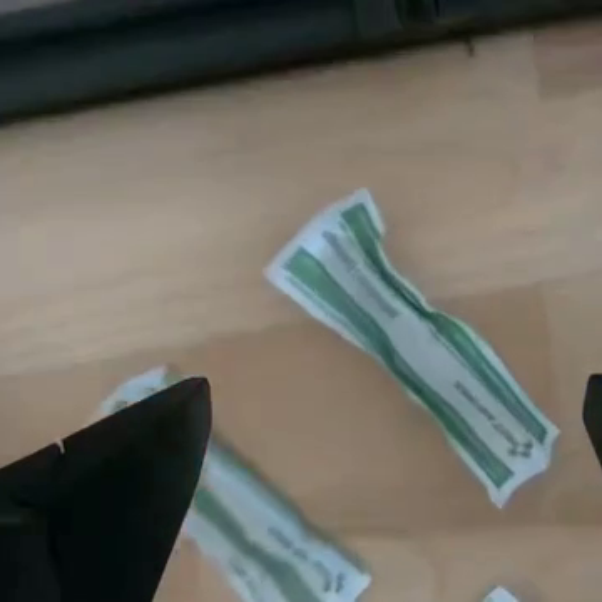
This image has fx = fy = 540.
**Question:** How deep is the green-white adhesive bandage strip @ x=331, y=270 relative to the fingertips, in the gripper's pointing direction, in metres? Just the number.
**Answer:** 0.041

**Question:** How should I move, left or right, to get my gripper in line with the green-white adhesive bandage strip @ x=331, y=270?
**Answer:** left

